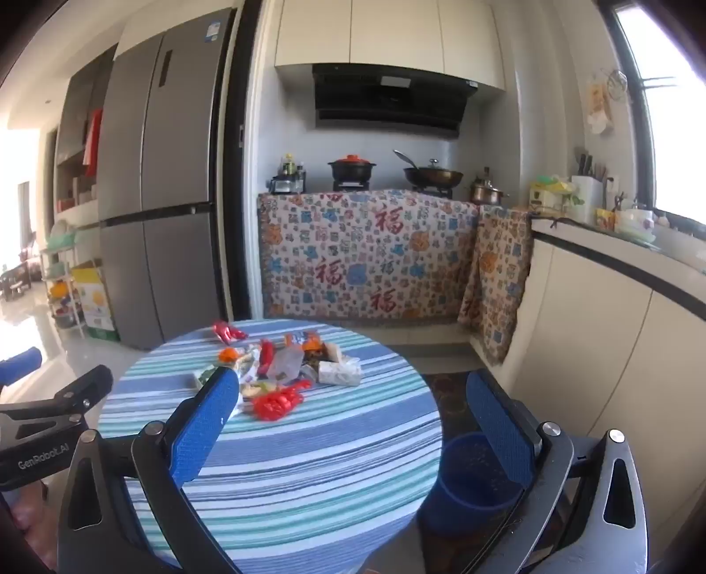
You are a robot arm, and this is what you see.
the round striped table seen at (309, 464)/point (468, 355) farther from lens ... point (468, 355)
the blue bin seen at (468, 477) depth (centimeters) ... 62.9
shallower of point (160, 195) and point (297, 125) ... point (160, 195)
